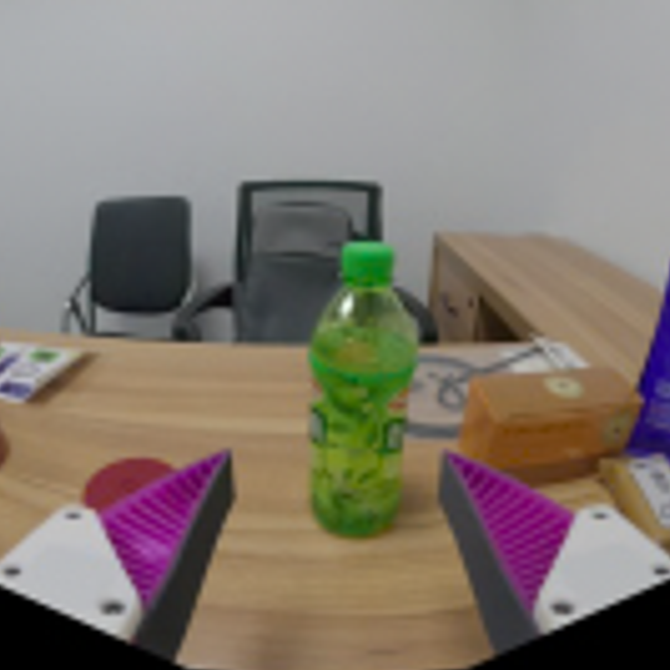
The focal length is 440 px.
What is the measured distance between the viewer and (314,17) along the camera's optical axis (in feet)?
4.203

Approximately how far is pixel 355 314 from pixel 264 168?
1.430 metres

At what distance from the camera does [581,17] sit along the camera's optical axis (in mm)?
967

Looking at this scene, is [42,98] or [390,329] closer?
[390,329]

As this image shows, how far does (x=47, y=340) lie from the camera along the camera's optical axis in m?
0.597

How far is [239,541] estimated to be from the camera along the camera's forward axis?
0.318 metres

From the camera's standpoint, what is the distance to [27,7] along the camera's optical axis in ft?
3.595

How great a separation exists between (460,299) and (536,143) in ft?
2.785

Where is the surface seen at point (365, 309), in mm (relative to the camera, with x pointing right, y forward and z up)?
(17, 244, 14)

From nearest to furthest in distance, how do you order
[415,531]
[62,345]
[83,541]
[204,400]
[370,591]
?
[83,541]
[370,591]
[415,531]
[204,400]
[62,345]

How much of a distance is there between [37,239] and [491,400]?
1.907m

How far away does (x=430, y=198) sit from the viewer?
1.594m

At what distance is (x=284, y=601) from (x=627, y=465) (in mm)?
333

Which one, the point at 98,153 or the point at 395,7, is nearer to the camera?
the point at 395,7

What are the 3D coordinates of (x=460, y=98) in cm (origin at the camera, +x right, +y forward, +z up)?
(48.2, 143.8, 87.9)

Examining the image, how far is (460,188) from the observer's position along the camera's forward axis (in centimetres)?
158.3

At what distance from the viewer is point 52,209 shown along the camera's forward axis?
1511 millimetres

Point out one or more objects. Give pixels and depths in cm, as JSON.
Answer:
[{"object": "table", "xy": [264, 576], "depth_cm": 28.7}, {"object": "bottle", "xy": [365, 390], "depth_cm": 24.8}]
